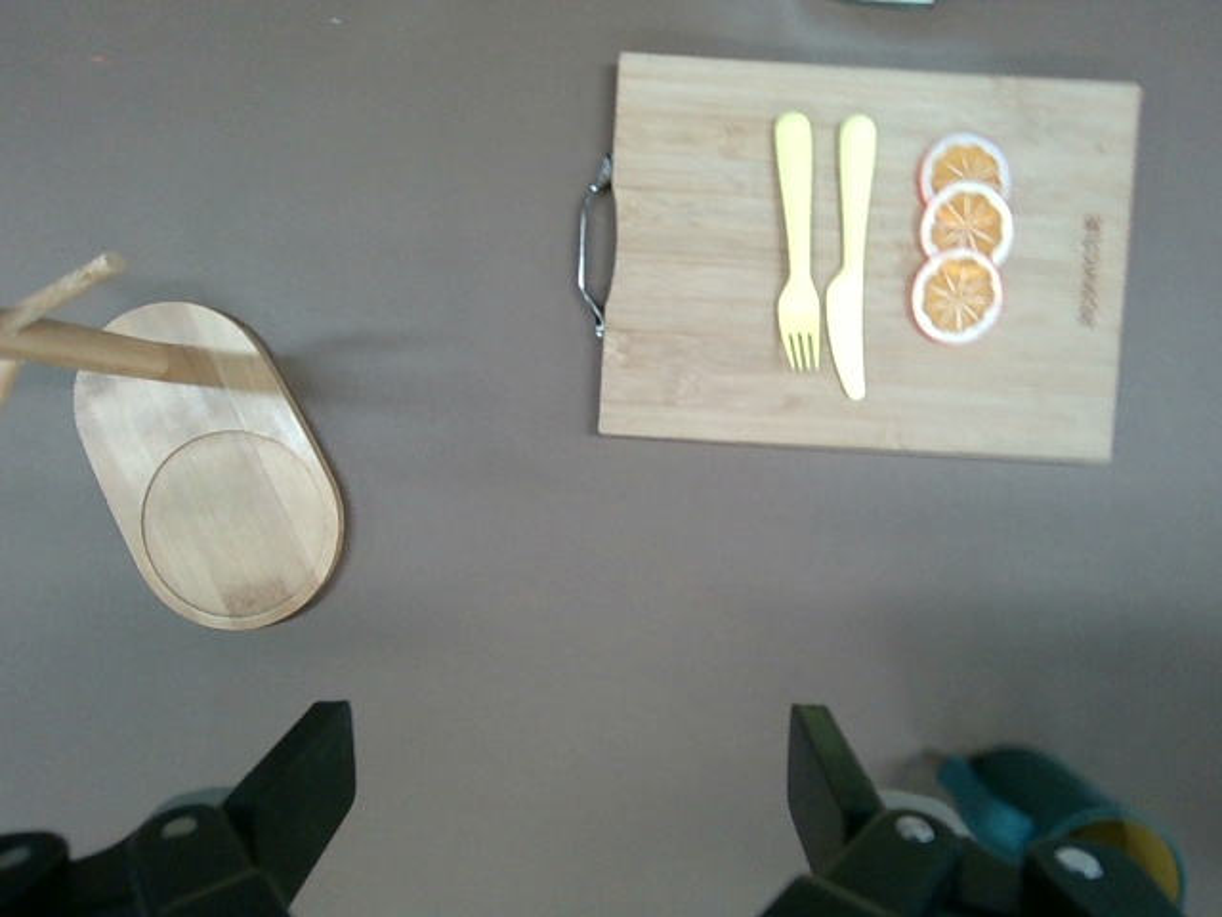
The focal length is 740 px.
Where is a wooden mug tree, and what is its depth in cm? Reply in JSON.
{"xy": [205, 457], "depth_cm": 47.2}
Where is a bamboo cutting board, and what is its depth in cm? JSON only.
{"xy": [694, 354], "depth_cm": 46.4}
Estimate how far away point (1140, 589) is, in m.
0.485
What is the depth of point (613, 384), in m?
0.465
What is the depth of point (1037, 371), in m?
0.466
